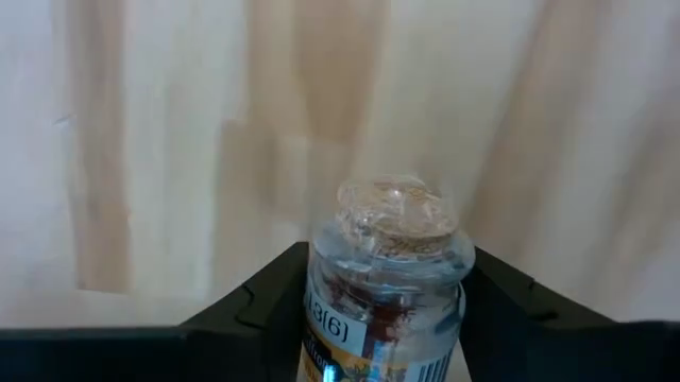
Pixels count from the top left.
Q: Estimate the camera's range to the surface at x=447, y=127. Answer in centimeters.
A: 11.2 centimeters.
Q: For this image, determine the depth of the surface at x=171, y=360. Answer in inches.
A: 1.4 inches.
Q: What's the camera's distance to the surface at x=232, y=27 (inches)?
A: 3.7 inches.
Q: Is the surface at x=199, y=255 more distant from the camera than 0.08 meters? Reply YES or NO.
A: YES.
